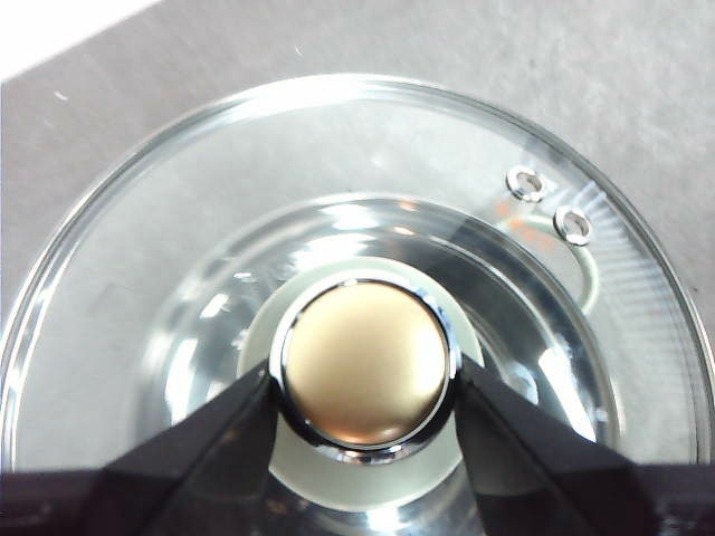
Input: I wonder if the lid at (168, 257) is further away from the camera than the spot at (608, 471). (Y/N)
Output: Y.
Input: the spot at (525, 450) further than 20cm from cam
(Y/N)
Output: N.
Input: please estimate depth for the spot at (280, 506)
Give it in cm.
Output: Around 14.8cm.
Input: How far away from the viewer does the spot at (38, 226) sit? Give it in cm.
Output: Around 42.7cm.
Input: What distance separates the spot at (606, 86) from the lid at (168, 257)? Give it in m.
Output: Around 0.431m.
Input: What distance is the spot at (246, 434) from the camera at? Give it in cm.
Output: Around 9.9cm.
